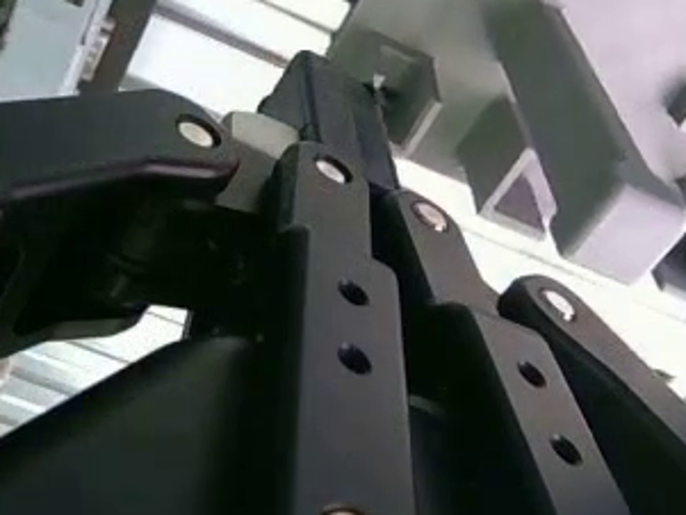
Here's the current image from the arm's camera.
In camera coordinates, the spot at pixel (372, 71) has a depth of 36cm.
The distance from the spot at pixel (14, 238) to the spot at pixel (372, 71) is 28cm.
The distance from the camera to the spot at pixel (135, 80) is 38cm.
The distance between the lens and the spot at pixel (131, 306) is 11cm.
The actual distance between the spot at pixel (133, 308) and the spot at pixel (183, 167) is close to 2cm.
